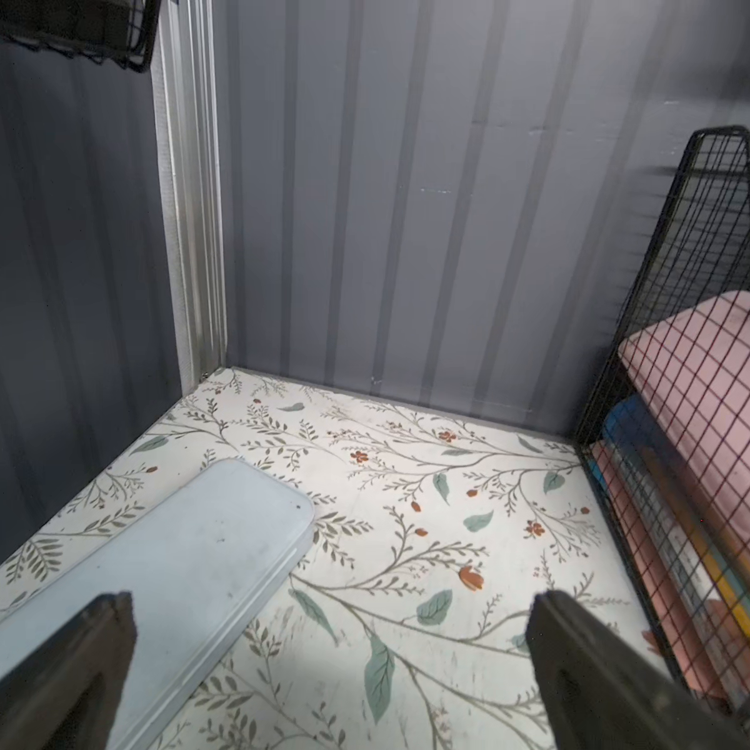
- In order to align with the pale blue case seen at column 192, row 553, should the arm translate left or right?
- left
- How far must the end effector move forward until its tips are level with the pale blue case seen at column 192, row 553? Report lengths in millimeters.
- 111 millimeters
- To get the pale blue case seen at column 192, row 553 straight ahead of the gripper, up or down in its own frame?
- down
